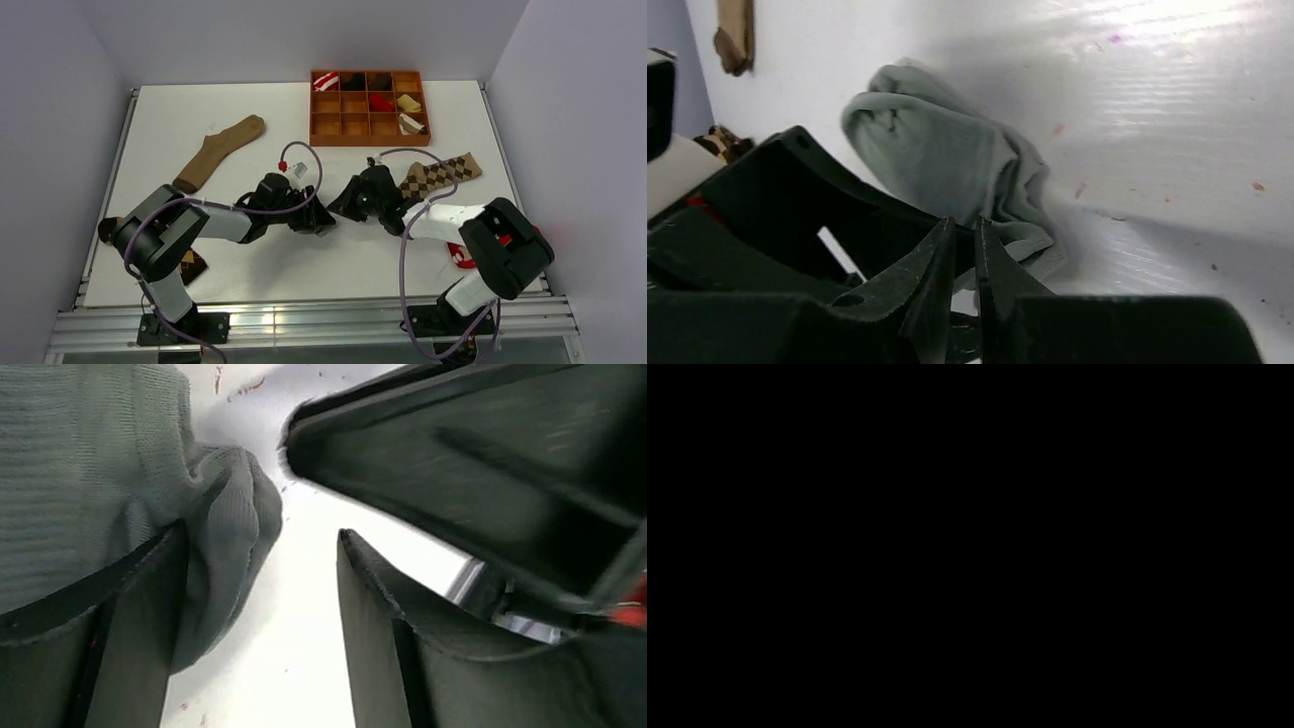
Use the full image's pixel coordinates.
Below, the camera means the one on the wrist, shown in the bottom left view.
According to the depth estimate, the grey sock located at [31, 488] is 11.6 centimeters from the camera.
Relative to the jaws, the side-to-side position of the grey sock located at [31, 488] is 5.3 centimeters left.
